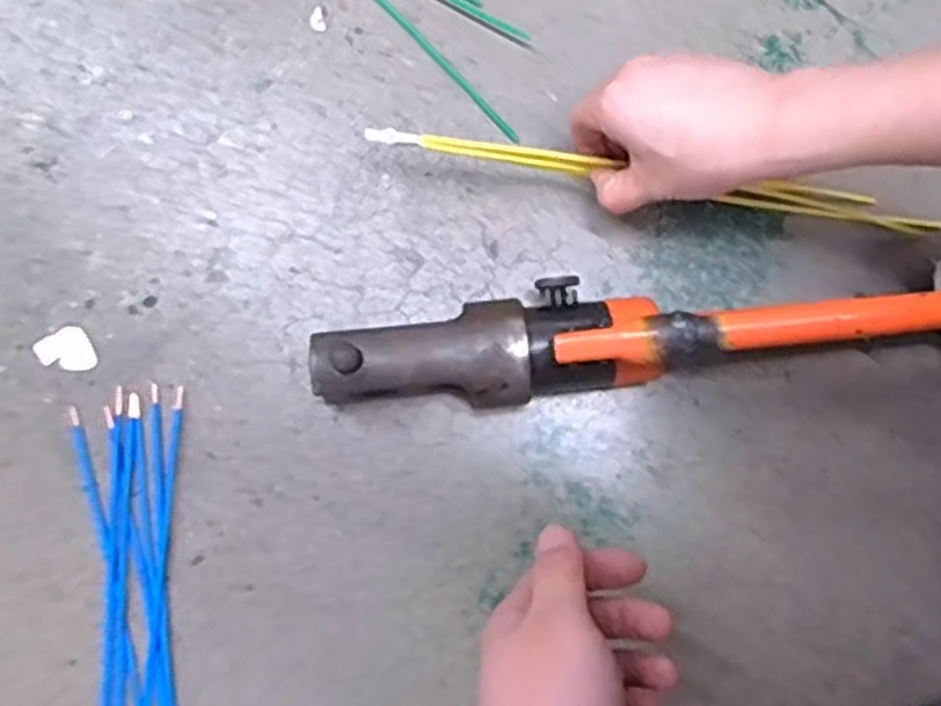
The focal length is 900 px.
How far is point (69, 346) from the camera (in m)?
0.564
